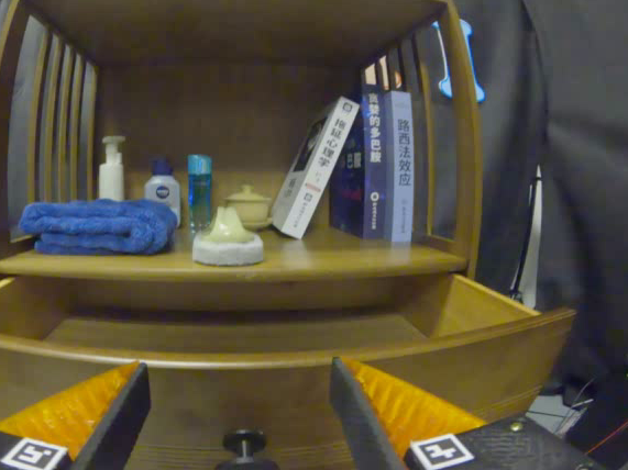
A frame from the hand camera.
<question>Is the surface at [171, 347] farther from the camera than the open drawer @ [237, 369], or is it the other way around?
(A) the open drawer @ [237, 369]
(B) the surface at [171, 347]</question>
<answer>(B) the surface at [171, 347]</answer>
<question>What is the depth value of the surface at [189, 48]?
(A) 79.9 cm
(B) 52.4 cm</question>
<answer>(B) 52.4 cm</answer>
<question>The surface at [52, 64] to the open drawer @ [237, 369], how far?
(A) 37.4 cm
(B) 52.7 cm</question>
<answer>(B) 52.7 cm</answer>
